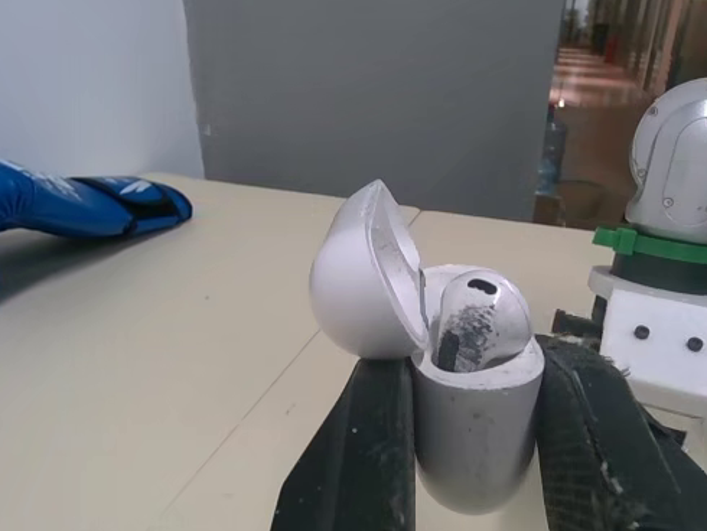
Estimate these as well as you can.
For someone behind the camera facing the same way, is the blue boxing glove on their left-hand side? yes
With +z pointing forward from the camera, does the blue boxing glove have the lesser z coordinate compared with the small white earbud near 482,322? no
Sliding a ruler held flat across the picture from its bottom edge upward, which of the small white earbud near 482,322 or the blue boxing glove does the ruler reach first? the small white earbud
Suppose a person claims the blue boxing glove is closer to the lens than the small white earbud near 482,322. Is that person right or wrong? wrong
When shrinking the frame from the right edge only, which survives the crop longest, the blue boxing glove or the small white earbud near 482,322? the blue boxing glove
Suppose a haze effect is added that grows stronger toward the top of the picture; which of the blue boxing glove or the small white earbud near 482,322 looks hazier? the blue boxing glove
